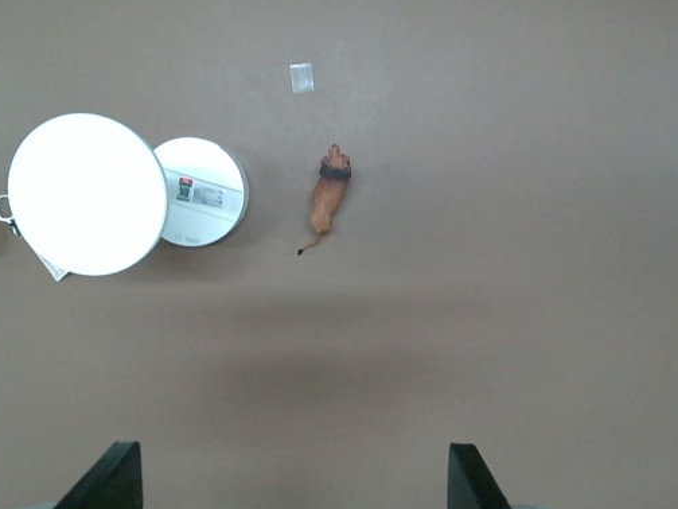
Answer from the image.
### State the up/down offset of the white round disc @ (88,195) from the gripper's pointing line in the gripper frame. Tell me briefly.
Around 8.9cm up, I think.

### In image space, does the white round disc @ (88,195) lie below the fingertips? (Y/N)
N.

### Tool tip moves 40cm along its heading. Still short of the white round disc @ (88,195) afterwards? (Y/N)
N.

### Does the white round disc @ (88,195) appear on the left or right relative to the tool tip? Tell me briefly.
Looks like left.

